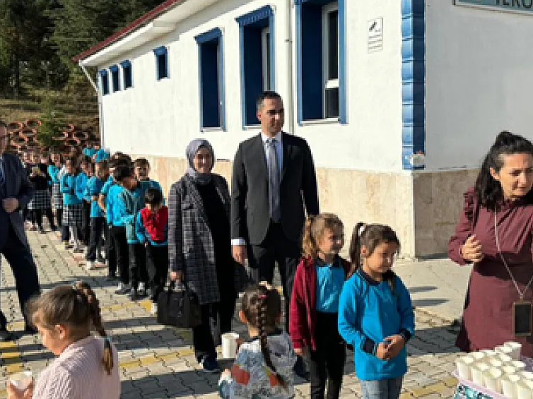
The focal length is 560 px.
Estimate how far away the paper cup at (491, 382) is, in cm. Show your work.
Edges: (494, 367), (494, 392)
True span ≈ 9.7 cm
Span in the image = 392 - 367 = 25 px
Distance = focal length · true span / span in the image = 560 · 9.7 / 25 = 217.3 cm
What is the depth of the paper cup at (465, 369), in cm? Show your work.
Edges: (467, 355), (467, 380)
True span ≈ 10.1 cm
Span in the image = 380 - 355 = 25 px
Distance = focal length · true span / span in the image = 560 · 10.1 / 25 = 226.2 cm
